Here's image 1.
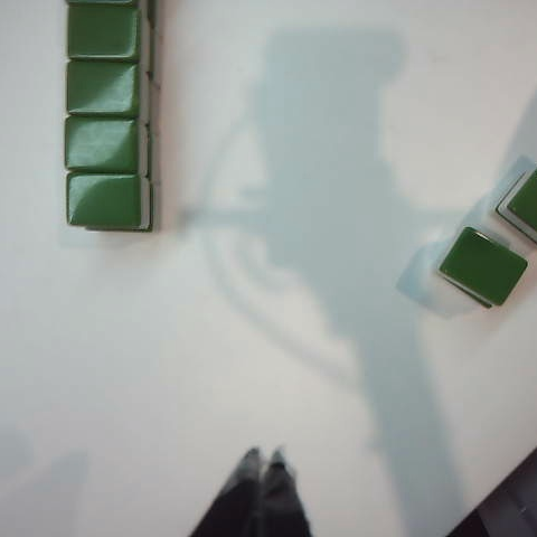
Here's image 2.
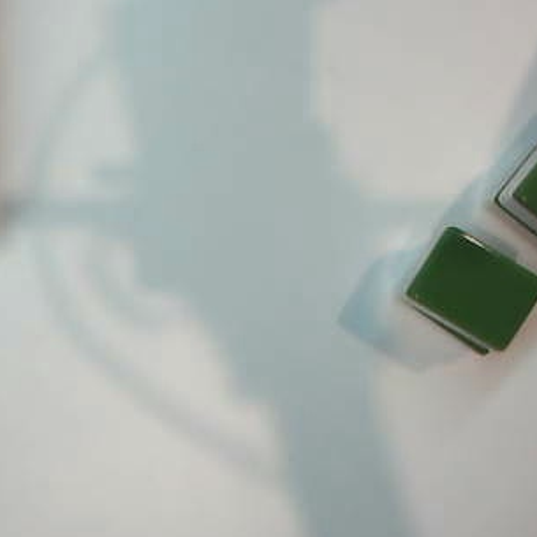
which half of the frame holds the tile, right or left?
right
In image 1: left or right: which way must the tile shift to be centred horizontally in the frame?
left
